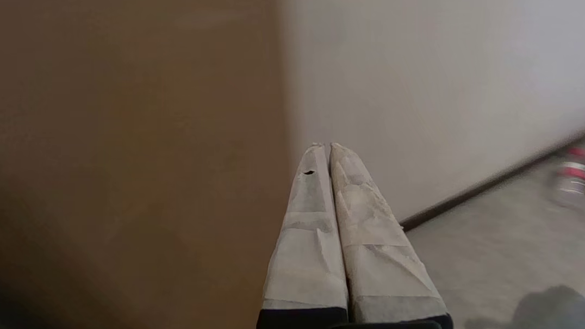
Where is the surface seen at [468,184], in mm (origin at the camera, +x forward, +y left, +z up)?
(941, -469, -55)

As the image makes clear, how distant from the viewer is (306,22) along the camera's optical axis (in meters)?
0.434

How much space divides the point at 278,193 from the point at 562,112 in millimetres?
809

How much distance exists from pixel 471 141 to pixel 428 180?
12.8 centimetres

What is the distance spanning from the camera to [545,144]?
0.995 meters

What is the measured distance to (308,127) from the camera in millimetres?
545

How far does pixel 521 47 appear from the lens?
0.655 metres

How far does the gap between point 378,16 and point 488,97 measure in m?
0.372

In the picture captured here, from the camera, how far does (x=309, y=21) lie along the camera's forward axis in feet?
1.429

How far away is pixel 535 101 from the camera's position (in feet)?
2.646

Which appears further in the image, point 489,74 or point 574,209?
point 574,209

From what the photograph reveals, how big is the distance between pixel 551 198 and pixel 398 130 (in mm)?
636

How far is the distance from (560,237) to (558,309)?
206 millimetres

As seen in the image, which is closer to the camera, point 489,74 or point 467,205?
point 489,74

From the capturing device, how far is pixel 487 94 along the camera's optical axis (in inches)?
27.69

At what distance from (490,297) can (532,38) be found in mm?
545

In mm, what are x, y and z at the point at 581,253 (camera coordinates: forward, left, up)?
(847, -701, -217)

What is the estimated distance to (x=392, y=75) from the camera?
55.2 centimetres

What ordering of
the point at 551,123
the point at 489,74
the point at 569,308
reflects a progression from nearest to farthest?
the point at 489,74
the point at 569,308
the point at 551,123

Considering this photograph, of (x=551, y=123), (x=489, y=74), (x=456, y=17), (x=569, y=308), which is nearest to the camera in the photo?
(x=456, y=17)

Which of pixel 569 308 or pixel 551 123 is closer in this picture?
pixel 569 308

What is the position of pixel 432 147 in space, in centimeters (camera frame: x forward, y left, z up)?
(73.5, -28.9, 3.5)

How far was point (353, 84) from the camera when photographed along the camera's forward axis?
0.528 metres
